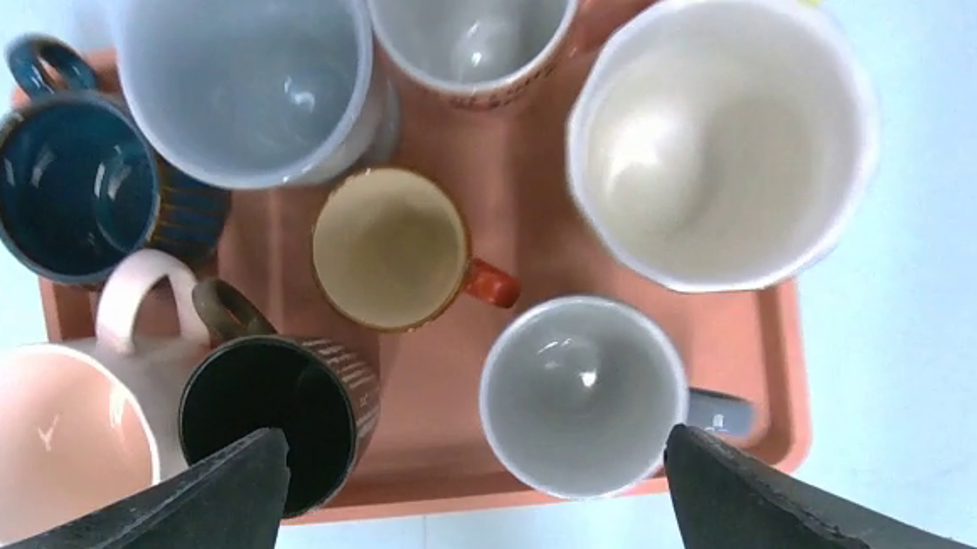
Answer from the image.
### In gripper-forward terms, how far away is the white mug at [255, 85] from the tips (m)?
The axial distance from the jaws to the white mug at [255, 85] is 0.166 meters.

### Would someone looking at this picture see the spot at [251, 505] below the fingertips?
Yes.

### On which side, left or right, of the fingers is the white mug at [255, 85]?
The lateral correction needed for the white mug at [255, 85] is to the left.

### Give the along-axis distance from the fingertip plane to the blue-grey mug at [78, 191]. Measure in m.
The fingertips would come level with the blue-grey mug at [78, 191] after a forward move of 0.167 meters.

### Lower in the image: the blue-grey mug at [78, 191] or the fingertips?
The fingertips are lower in the image.

